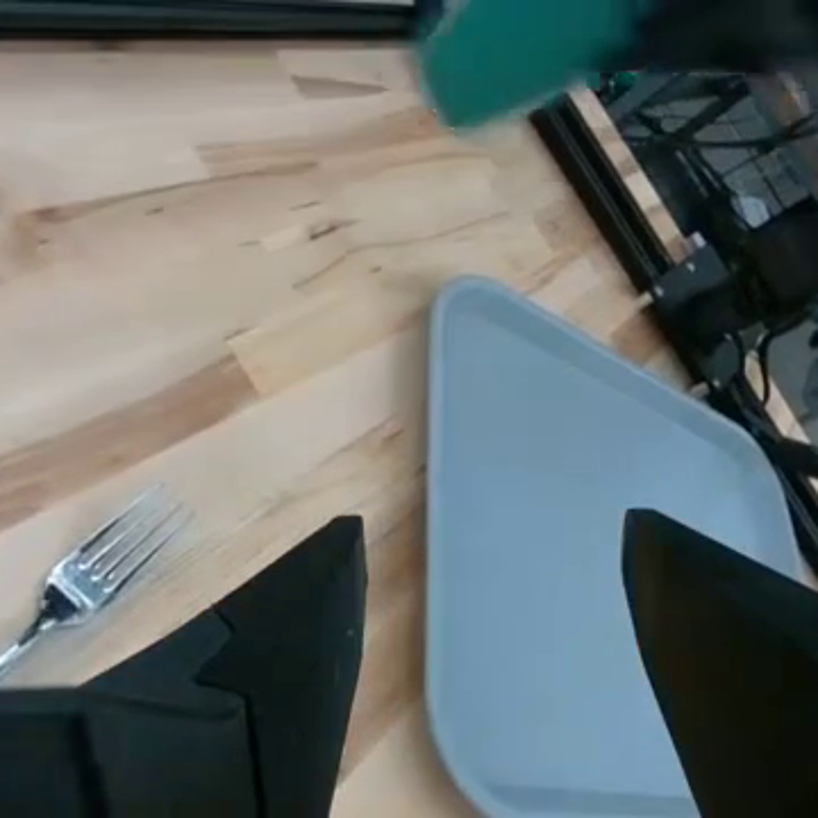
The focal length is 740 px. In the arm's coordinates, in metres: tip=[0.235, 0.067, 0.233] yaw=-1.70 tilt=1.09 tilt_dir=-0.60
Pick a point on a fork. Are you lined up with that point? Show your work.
Fork: at (117, 548)
Spot straight below the gripper: (13, 737)
Error right in the picture ≈ 0.020 m
Error up in the picture ≈ 0.078 m
Picture right, in the arm's axes = (cos(yaw), sin(yaw)) = (cos(-1.70), sin(-1.70)) = (-0.129, -0.992)
Picture up, in the arm's axes = (-sin(yaw), cos(yaw)) = (0.992, -0.129)
Move = error right * picture right + error up * picture up = 0.020 * (-0.129, -0.992) + 0.078 * (0.992, -0.129) = (0.075, -0.030) m
Goal = tip + move = (0.235, 0.067) + (0.075, -0.030) = (0.310, 0.037) m
Length of the move = sqrt(0.075^2 + (-0.030)^2) = 0.081 m
Lined up (within 0.02 m)? 0.081 >= 0.02, so no
